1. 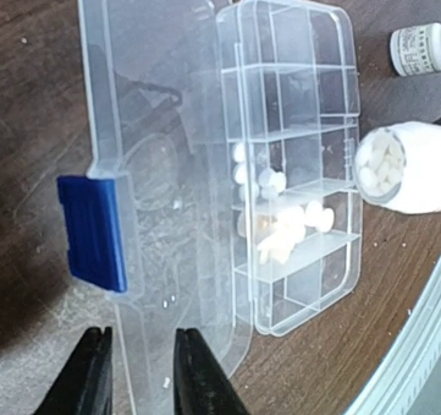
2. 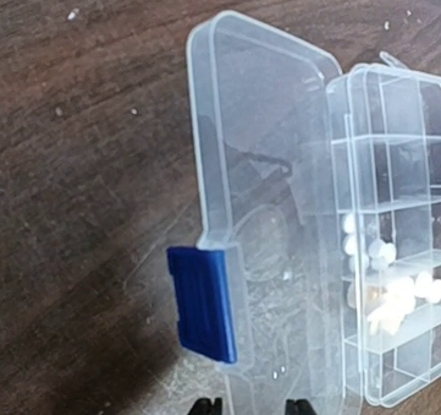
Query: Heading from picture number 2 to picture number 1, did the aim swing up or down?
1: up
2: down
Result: 2
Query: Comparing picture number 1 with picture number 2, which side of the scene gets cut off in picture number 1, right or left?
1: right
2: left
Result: 2
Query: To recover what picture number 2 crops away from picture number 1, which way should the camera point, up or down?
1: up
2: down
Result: 2
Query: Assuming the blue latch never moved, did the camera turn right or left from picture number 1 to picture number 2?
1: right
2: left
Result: 2
